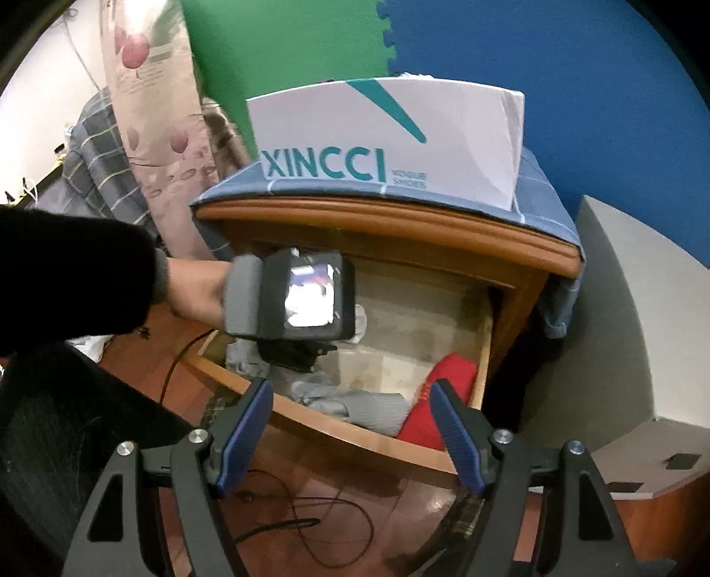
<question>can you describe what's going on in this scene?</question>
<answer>a wooden piece of furniture with a blue cloth on top has its drawer pulled out, showing grey fabric items and something red inside. a white shoe box sits on top, and a person's arm in a dark sleeve reaches in from the left with a black device. there are green and blue panels on the wall behind and a large pale box on the right.</answer>
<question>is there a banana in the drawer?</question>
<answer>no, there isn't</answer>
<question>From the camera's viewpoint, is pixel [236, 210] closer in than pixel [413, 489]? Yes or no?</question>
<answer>Yes</answer>
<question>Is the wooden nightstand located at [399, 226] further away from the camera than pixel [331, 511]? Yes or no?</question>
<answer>No</answer>
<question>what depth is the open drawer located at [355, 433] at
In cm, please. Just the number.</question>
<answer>19.8</answer>
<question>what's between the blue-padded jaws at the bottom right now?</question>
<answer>nothing, they're empty</answer>
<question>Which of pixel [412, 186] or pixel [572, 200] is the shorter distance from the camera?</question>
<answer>pixel [412, 186]</answer>
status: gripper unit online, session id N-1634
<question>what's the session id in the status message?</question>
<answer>the session id is N-1634.</answer>
